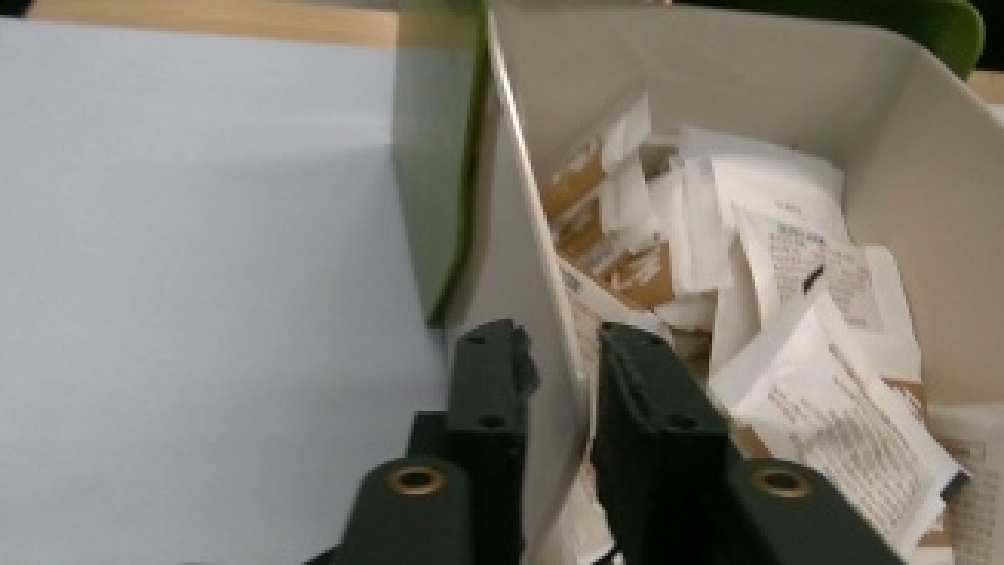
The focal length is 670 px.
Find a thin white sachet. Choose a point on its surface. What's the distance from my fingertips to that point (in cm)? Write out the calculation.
Where the fingertips would meet: pixel (548, 413), depth ≈ 11.4 cm
Thin white sachet: pixel (799, 391), depth ≈ 15.2 cm
Ahead = object depth − fingertip depth = 15.2 − 11.4 = 3.8 cm
Right of the fingertips ≈ 6.1 cm
Down from the fingertips ≈ -0.2 cm
Distance = √(ahead² + right² + down²) = √(3.8² + 6.1² + (-0.2)²) = 7.2 cm
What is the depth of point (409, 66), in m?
0.249
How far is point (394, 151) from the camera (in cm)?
30.2
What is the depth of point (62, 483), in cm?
18.8
